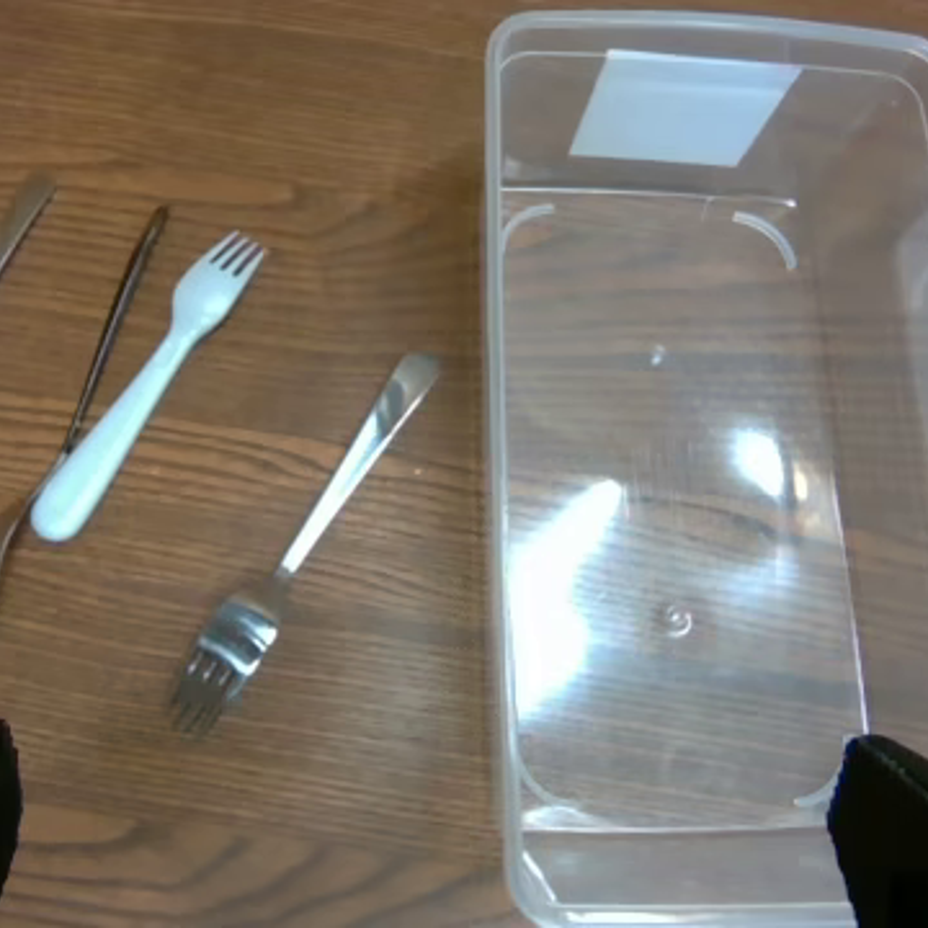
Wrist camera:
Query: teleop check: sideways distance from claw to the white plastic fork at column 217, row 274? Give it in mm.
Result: That's 95 millimetres to the left.
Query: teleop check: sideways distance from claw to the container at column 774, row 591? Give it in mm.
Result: That's 150 millimetres to the right.
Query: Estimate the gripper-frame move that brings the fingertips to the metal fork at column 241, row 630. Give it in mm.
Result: In the end effector's own frame, reaching the metal fork at column 241, row 630 takes a move of 77 millimetres to the left, 137 millimetres down and 205 millimetres forward.
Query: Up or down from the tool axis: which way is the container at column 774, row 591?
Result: In the end effector's frame, the vertical direction toward the container at column 774, row 591 is down.
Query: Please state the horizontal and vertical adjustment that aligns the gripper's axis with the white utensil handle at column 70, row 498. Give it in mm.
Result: Shift 148 millimetres to the left and 91 millimetres down.
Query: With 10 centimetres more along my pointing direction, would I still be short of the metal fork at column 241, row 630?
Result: Yes
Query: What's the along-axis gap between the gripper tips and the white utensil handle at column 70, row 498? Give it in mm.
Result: Approximately 231 millimetres.
